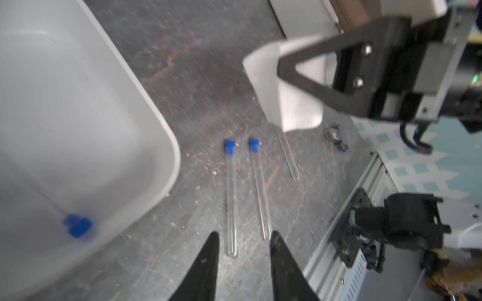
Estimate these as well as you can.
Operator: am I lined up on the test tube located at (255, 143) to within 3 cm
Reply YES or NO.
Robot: NO
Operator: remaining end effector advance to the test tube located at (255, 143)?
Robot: approximately 20.7 cm
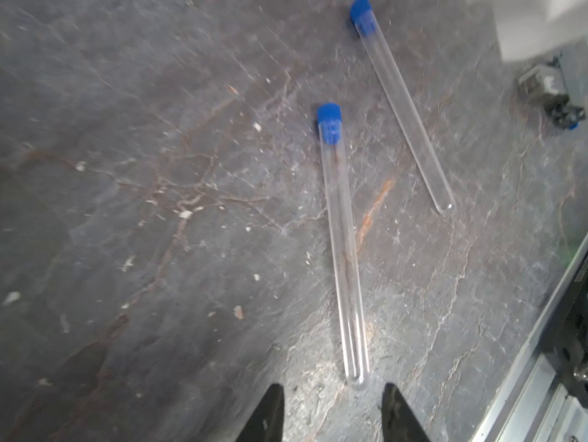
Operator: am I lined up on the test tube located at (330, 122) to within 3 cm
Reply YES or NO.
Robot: NO
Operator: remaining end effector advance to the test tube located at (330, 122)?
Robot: approximately 12.3 cm
